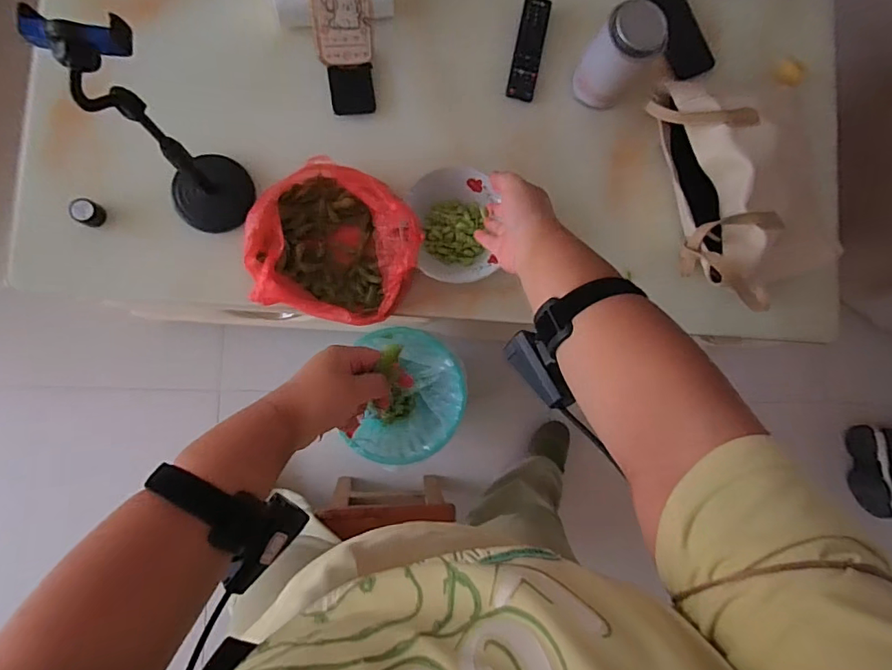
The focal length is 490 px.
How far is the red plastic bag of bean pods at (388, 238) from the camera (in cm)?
68.4
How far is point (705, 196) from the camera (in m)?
0.688
